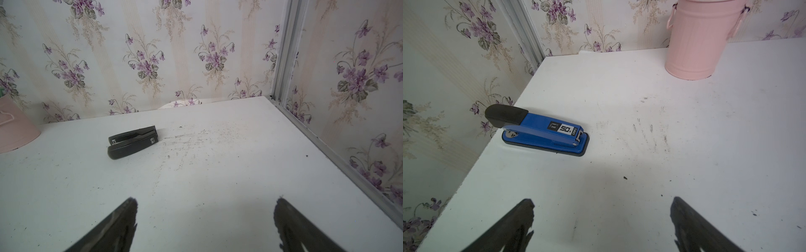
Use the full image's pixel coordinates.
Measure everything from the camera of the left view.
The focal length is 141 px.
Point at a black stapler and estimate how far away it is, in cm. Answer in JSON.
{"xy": [133, 141], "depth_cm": 30.6}
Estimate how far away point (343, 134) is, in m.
0.306
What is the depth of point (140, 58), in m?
0.455
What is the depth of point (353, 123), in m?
0.283
